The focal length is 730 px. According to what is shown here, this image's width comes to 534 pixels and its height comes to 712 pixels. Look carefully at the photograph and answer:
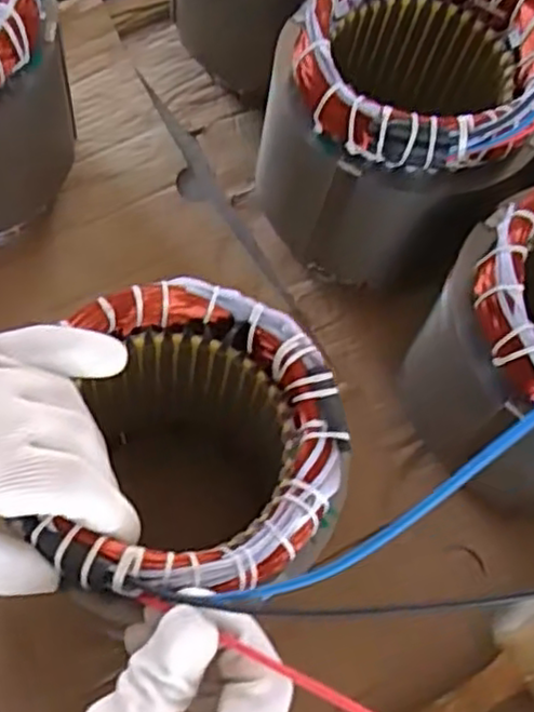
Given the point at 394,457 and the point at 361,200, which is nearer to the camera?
the point at 361,200

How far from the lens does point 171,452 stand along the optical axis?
0.456 m

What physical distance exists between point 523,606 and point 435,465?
0.336 ft

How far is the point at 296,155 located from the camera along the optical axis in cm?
42.1

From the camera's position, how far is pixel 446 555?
46.4 cm

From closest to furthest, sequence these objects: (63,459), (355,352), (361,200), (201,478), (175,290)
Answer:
1. (63,459)
2. (175,290)
3. (361,200)
4. (201,478)
5. (355,352)

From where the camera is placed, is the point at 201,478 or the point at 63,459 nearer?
the point at 63,459

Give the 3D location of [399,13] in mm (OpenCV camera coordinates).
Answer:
(78, -205, 458)

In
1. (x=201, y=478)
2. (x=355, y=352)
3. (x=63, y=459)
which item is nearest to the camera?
(x=63, y=459)

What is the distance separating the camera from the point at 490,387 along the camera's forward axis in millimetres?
370

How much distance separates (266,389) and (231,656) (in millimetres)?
129

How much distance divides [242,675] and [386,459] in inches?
9.48

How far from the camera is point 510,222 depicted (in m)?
0.364

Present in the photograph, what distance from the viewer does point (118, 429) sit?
1.411ft

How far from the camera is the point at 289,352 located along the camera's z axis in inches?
12.65

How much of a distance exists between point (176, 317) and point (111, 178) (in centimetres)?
24.1

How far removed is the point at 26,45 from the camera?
0.396 m

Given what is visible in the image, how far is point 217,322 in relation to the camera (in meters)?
0.344

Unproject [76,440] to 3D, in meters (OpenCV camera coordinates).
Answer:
(-0.073, 0.032, 0.273)

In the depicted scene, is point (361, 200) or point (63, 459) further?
point (361, 200)

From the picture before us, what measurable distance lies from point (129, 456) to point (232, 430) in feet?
0.223

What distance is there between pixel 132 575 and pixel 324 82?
0.274 meters

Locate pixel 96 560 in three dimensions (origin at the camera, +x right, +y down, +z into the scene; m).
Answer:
(-0.064, 0.077, 0.269)
